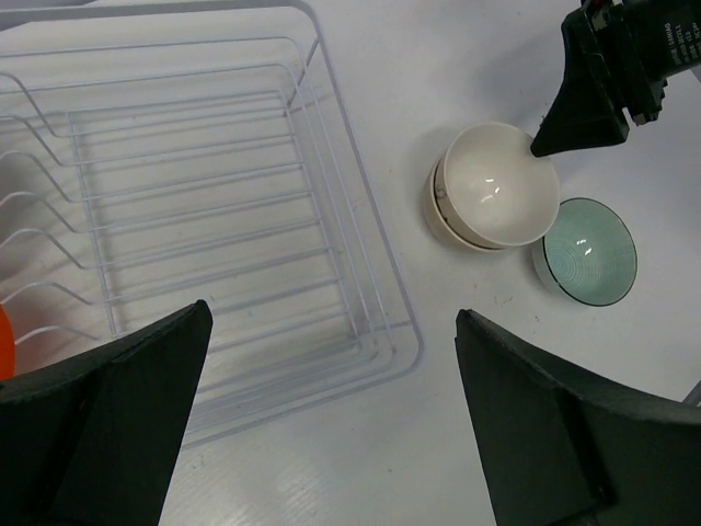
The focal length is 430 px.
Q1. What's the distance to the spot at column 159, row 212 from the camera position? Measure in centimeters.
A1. 39.0

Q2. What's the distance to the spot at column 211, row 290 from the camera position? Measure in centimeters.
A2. 38.6

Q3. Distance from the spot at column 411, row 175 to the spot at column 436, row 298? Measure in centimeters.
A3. 13.4

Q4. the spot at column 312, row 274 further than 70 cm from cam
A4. no

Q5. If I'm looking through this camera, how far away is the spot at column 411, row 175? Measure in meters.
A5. 0.462

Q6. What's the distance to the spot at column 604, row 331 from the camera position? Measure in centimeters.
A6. 47.7

